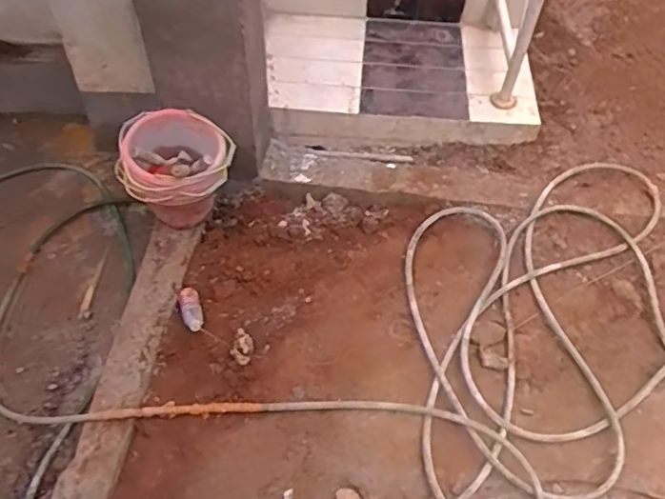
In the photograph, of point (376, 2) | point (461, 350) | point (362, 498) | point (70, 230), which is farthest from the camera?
point (376, 2)

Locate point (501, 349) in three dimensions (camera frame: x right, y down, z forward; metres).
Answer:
(0.491, 0.289, 1.726)

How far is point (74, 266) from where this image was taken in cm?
192.8

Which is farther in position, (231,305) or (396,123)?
(396,123)

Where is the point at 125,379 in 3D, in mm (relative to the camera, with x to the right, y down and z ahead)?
(-583, 366, 1672)

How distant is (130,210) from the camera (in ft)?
7.01

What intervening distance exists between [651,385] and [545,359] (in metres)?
0.27

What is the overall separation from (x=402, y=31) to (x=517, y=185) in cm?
87.3

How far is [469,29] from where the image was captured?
245.9cm

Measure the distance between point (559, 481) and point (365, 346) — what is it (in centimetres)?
61.5

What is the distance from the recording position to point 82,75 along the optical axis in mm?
2006

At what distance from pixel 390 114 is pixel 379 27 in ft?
1.66

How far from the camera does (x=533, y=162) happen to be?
7.153 ft

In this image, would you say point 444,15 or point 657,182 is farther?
point 444,15

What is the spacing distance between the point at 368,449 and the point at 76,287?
105.3 centimetres

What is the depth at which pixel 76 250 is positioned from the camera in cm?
195.8

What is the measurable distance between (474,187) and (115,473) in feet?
4.82

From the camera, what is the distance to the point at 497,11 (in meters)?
2.37

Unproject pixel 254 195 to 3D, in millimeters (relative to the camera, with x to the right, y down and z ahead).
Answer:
(-277, -192, 2120)

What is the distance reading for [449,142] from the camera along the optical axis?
2.25 metres

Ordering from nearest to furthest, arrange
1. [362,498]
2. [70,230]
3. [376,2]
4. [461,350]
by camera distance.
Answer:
[362,498], [461,350], [70,230], [376,2]

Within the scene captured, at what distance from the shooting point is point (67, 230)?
201.9cm

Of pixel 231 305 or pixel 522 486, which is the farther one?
pixel 231 305
